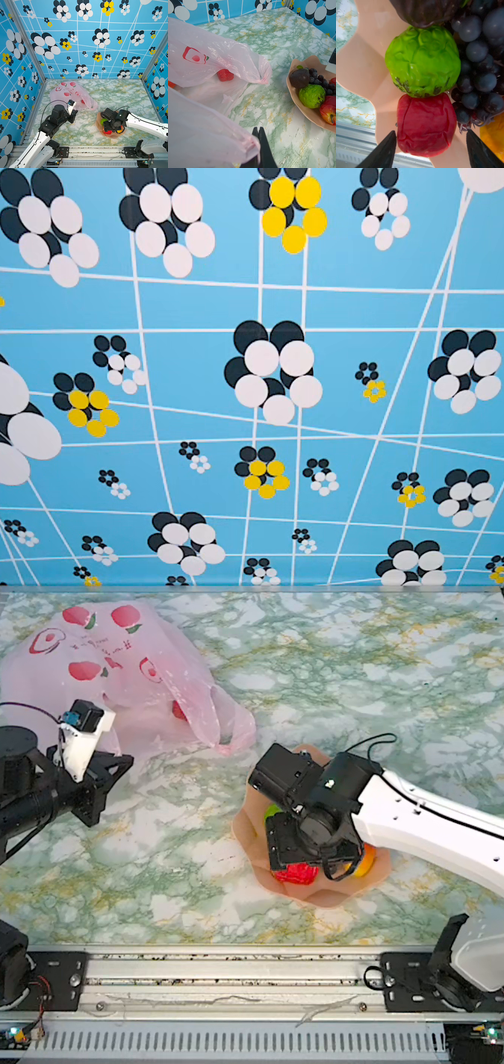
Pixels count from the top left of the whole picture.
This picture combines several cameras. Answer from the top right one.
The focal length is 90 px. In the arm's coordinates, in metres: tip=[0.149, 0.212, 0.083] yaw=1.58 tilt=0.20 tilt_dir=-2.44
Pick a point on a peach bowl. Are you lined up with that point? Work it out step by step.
Peach bowl: at (358, 65)
Spot straight below the gripper: (429, 135)
Error right in the picture ~ -0.079 m
Error up in the picture ~ 0.062 m
Picture right, in the arm's axes = (cos(yaw), sin(yaw)) = (cos(1.58), sin(1.58)) = (-0.009, 1.000)
Picture up, in the arm's axes = (-sin(yaw), cos(yaw)) = (-1.000, -0.009)
Move = error right * picture right + error up * picture up = -0.079 * (-0.009, 1.000) + 0.062 * (-1.000, -0.009) = (-0.061, -0.080) m
New position = tip + move = (0.149, 0.212) + (-0.061, -0.080) = (0.088, 0.132) m
Length of the move = sqrt((-0.061)**2 + (-0.080)**2) = 0.101 m
Lined up (within 0.02 m)? 0.101 >= 0.02, so no
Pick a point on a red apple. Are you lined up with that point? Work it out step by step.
Red apple: at (425, 125)
Spot straight below the gripper: (429, 135)
Error right in the picture ~ -0.002 m
Error up in the picture ~ 0.019 m
Picture right, in the arm's axes = (cos(yaw), sin(yaw)) = (cos(1.58), sin(1.58)) = (-0.009, 1.000)
Picture up, in the arm's axes = (-sin(yaw), cos(yaw)) = (-1.000, -0.009)
Move = error right * picture right + error up * picture up = -0.002 * (-0.009, 1.000) + 0.019 * (-1.000, -0.009) = (-0.019, -0.002) m
New position = tip + move = (0.149, 0.212) + (-0.019, -0.002) = (0.130, 0.210) m
Length of the move = sqrt((-0.019)**2 + (-0.002)**2) = 0.019 m
Lined up (within 0.02 m)? 0.019 < 0.02, so yes
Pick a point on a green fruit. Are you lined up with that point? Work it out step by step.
Green fruit: at (422, 61)
Spot straight below the gripper: (429, 135)
Error right in the picture ~ -0.003 m
Error up in the picture ~ 0.069 m
Picture right, in the arm's axes = (cos(yaw), sin(yaw)) = (cos(1.58), sin(1.58)) = (-0.009, 1.000)
Picture up, in the arm's axes = (-sin(yaw), cos(yaw)) = (-1.000, -0.009)
Move = error right * picture right + error up * picture up = -0.003 * (-0.009, 1.000) + 0.069 * (-1.000, -0.009) = (-0.069, -0.004) m
New position = tip + move = (0.149, 0.212) + (-0.069, -0.004) = (0.080, 0.208) m
Length of the move = sqrt((-0.069)**2 + (-0.004)**2) = 0.069 m
Lined up (within 0.02 m)? 0.069 >= 0.02, so no
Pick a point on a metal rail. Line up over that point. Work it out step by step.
Metal rail: at (339, 131)
Spot straight below the gripper: (429, 135)
Error right in the picture ~ -0.225 m
Error up in the picture ~ -0.096 m (measured in the arm's xy plane; from this camera angle, the point appears above the landing spot)
Picture right, in the arm's axes = (cos(yaw), sin(yaw)) = (cos(1.58), sin(1.58)) = (-0.009, 1.000)
Picture up, in the arm's axes = (-sin(yaw), cos(yaw)) = (-1.000, -0.009)
Move = error right * picture right + error up * picture up = -0.225 * (-0.009, 1.000) + (-0.096) * (-1.000, -0.009) = (0.098, -0.224) m
New position = tip + move = (0.149, 0.212) + (0.098, -0.224) = (0.247, -0.012) m
Length of the move = sqrt(0.098**2 + (-0.224)**2) = 0.244 m
Lined up already (within 0.02 m)? 0.244 >= 0.02, so no
